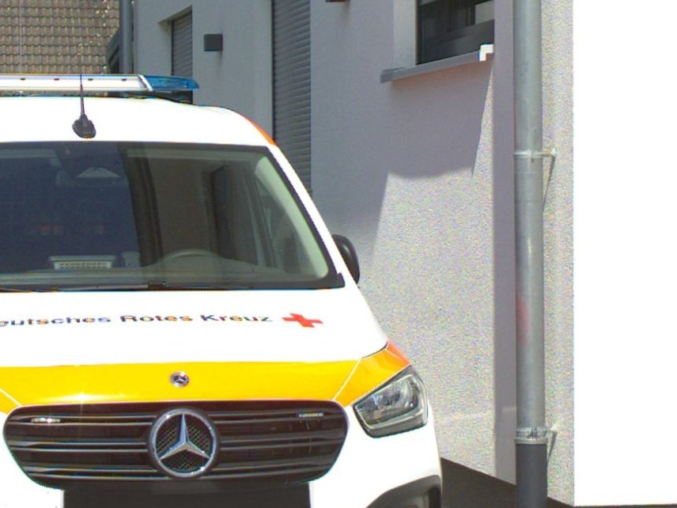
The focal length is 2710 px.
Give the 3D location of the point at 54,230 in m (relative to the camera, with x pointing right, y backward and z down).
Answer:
(-1.15, -11.01, -0.09)

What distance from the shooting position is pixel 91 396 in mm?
7619

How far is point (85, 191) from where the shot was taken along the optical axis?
11.1 m

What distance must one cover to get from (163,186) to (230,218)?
371 millimetres

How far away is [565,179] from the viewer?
945 centimetres

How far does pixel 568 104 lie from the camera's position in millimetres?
9502

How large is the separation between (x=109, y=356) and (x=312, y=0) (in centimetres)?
771

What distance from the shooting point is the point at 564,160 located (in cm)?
946

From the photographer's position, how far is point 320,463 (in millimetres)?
7838

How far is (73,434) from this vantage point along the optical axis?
7574 millimetres

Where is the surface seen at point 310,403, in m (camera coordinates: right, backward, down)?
(-0.08, -7.70, 0.42)

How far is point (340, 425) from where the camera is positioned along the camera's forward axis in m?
7.74

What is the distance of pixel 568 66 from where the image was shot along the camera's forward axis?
9489 mm

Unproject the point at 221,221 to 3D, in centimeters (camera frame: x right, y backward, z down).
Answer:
(-46, -1074, -13)

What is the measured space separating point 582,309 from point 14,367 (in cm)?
244

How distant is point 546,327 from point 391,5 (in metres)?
3.34
